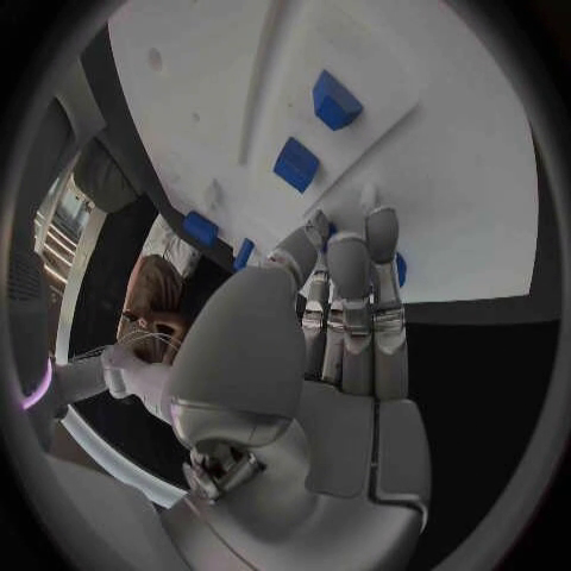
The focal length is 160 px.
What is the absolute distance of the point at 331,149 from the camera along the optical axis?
7.4cm

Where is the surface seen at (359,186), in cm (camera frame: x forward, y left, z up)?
(9.1, -4.6, 5.1)

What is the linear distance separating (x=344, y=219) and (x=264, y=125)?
0.266ft

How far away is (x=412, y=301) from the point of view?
0.17m

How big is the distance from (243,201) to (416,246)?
6.73 inches

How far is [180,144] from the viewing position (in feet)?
0.38

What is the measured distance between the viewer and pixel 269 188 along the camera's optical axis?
12.7cm

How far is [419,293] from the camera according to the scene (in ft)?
0.48

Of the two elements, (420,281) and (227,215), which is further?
(227,215)

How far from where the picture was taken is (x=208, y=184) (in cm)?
15.2

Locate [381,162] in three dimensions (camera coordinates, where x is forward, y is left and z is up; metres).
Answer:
(0.071, -0.051, 0.054)

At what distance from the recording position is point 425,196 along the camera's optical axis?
0.07 metres

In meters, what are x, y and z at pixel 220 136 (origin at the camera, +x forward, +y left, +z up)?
(0.095, 0.050, 0.089)

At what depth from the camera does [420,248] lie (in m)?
0.10

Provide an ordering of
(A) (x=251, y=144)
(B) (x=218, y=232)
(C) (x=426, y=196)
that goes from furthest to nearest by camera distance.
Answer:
(B) (x=218, y=232)
(A) (x=251, y=144)
(C) (x=426, y=196)

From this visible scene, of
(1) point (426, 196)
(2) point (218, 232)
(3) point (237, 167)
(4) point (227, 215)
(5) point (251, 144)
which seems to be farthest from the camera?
(2) point (218, 232)

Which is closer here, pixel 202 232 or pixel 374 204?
pixel 374 204

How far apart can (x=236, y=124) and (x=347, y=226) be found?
104 millimetres

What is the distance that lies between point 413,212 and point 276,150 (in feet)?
0.31

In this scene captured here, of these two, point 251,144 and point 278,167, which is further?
point 251,144

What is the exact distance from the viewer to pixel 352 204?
10.6cm

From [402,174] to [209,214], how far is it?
0.831 ft

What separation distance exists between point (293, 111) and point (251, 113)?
0.103 ft
